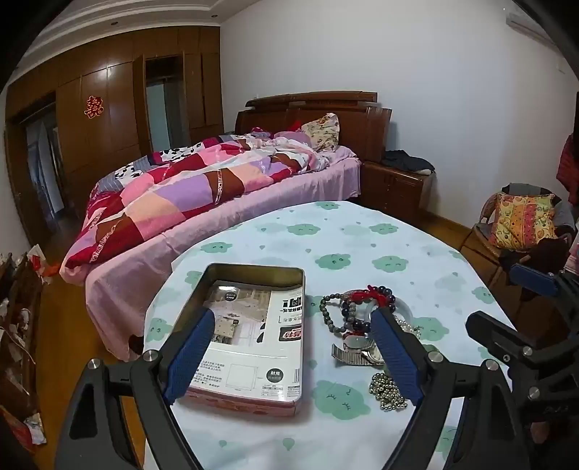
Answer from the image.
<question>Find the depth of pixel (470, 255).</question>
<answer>The z-distance from the camera to pixel (470, 255) is 37.8 inches.</answer>
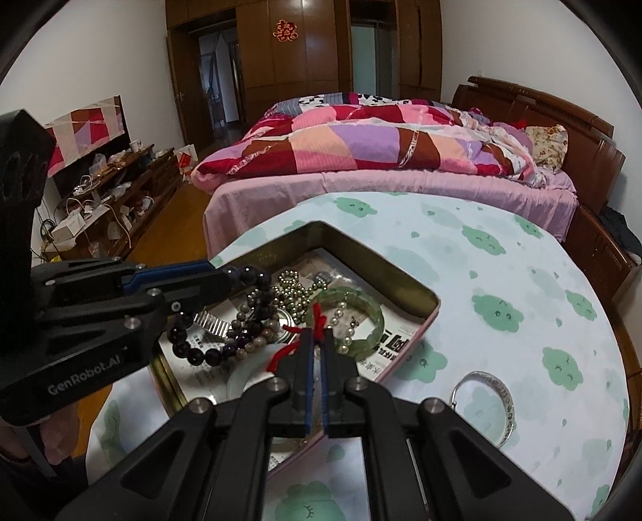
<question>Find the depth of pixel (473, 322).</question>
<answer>The z-distance from the camera to pixel (473, 322) is 7.7 inches.</answer>
